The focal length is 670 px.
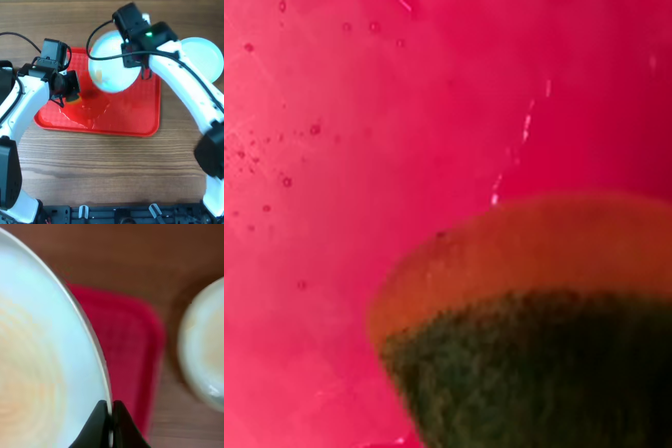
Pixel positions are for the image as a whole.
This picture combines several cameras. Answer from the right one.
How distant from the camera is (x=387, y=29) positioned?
158 millimetres

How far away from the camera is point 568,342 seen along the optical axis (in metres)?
0.07

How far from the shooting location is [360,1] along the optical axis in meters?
0.16

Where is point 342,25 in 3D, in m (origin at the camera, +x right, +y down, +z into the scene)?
(-0.022, -0.044, 0.158)

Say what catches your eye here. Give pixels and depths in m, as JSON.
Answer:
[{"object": "yellow-green sponge", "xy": [604, 366], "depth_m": 0.070}]

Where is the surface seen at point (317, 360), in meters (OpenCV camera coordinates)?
(-0.030, 0.032, 0.165)

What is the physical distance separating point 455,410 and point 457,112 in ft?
0.31

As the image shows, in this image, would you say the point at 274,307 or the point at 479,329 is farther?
the point at 274,307

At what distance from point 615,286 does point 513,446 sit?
21 millimetres

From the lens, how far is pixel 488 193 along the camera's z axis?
0.527 ft

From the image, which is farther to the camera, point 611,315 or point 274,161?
point 274,161

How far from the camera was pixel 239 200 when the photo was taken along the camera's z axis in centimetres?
16.2

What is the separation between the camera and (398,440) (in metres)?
0.17

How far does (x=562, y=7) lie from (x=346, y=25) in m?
0.05

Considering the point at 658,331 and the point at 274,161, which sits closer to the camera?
the point at 658,331

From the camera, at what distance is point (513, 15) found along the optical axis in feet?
0.52

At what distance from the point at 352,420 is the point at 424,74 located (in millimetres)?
84

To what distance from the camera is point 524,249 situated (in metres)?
0.08
